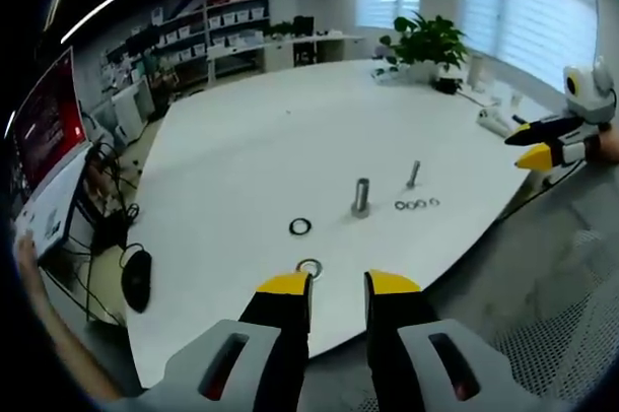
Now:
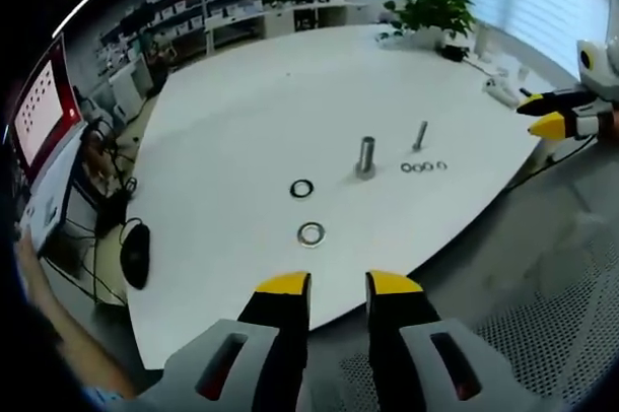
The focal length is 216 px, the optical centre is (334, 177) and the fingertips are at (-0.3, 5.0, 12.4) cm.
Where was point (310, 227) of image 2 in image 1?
[308, 263]
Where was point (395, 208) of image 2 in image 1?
[389, 245]
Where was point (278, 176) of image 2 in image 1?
[277, 213]
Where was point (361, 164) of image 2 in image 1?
[357, 204]
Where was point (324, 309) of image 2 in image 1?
[323, 337]
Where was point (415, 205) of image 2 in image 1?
[408, 241]
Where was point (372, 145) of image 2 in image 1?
[367, 186]
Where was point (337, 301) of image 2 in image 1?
[336, 331]
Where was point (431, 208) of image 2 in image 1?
[424, 244]
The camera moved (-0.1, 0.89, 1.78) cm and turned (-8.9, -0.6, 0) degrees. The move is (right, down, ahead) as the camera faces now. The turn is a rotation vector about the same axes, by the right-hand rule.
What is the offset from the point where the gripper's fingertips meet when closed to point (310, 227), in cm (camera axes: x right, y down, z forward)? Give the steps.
In image 1: (308, 263)
Lens distortion: small
With the camera's turn undone = (308, 263) rotated by (8.9, 0.6, 0) degrees = (311, 226)
Shift in x = 311 - 310 = 1 px, too small to triangulate
Depth by eye ≈ 27.8 cm
Right of the camera ≈ -3.2 cm
Down from the camera ≈ 6.6 cm
From the fingertips = (right, down, depth) - fingertips = (-3.2, 6.6, 27.8) - (-0.3, 5.0, 12.4) = (-2.9, 1.6, 15.4) cm
Between the fingers? no
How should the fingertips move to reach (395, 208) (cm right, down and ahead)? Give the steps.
In image 1: (389, 245)
Lens distortion: small
With the camera's turn undone = (389, 245) rotated by (8.9, 0.6, 0) degrees = (389, 210)
Shift in x = 389 - 395 = -6 px, too small to triangulate
Depth by eye ≈ 29.3 cm
Right of the camera ≈ 8.6 cm
Down from the camera ≈ 4.4 cm
From the fingertips = (right, down, depth) - fingertips = (8.6, 4.4, 29.3) - (-0.3, 5.0, 12.4) = (8.9, -0.6, 16.9) cm
Between the fingers? no
